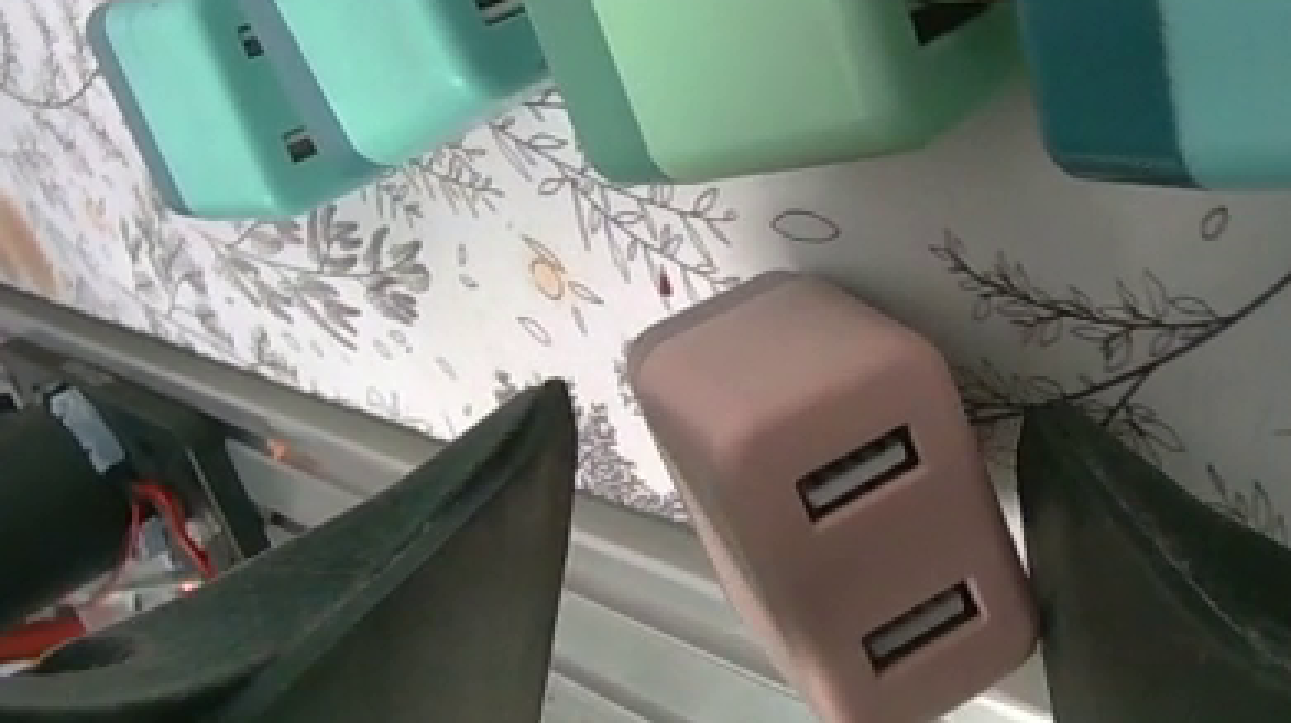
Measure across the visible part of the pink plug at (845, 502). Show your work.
Physical size ≈ 5.3 cm
Edges: (746, 285), (943, 715)
Size in the image = √((943 - 746)² + (715 - 285)²) = 473 px
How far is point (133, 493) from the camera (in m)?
0.426
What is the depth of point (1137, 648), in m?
0.096
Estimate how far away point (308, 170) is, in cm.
21.3
